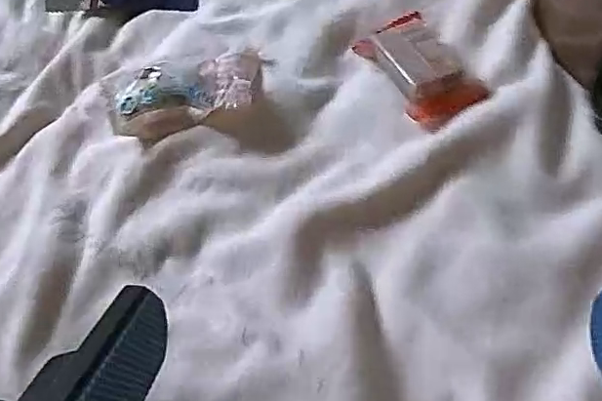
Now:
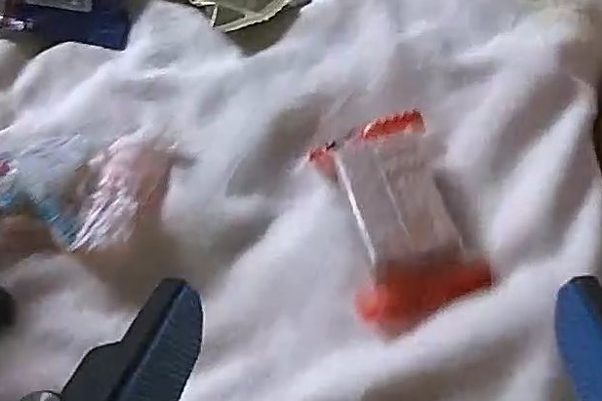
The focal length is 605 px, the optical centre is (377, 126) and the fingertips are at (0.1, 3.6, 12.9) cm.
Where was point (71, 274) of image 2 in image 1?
[206, 136]
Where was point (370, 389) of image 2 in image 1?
[429, 154]
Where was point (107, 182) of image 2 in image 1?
[224, 73]
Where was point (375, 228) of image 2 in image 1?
[409, 68]
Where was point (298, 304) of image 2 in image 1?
[368, 128]
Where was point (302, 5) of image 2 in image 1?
out of view
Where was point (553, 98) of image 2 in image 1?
out of view
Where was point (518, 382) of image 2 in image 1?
[518, 139]
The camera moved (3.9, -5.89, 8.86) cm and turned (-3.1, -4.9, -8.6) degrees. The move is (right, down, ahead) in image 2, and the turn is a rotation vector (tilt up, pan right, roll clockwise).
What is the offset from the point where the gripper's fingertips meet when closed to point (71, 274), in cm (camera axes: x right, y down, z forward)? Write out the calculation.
Same point in image 1: (206, 136)
Lens distortion: too large to triangulate
Estimated depth ≈ 15.2 cm
Right of the camera ≈ -8.7 cm
Down from the camera ≈ 4.2 cm
Offset = (right, down, depth) - fingertips = (-8.7, 4.2, 15.2) - (0.1, 3.6, 12.9) = (-8.8, 0.6, 2.3) cm
Would closing now pinch that exact spot? no
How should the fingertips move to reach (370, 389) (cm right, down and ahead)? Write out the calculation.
Same point in image 1: (429, 154)
Lens distortion: large, but it has little effect on this depth
Without the rotation = (429, 154) rotated by (3.1, 4.9, 8.6) degrees = (479, 133)
Parallax in y = 133 - 389 = -256 px
Pixels from centre = 133 - 126 = 7 px
Depth = (focal length · move down - pixels from centre · move ahead) / parallax = (605 · (-5.89) - 7 · 8.86) / (-256) = (-3563.45 - 62.02) / (-256) = -3625.47 / (-256) = 14.2 cm
Right of the camera ≈ -0.2 cm
Down from the camera ≈ 6.6 cm
Offset = (right, down, depth) - fingertips = (-0.2, 6.6, 14.2) - (0.1, 3.6, 12.9) = (-0.3, 3.0, 1.3) cm
Would closing now pinch that exact spot? no
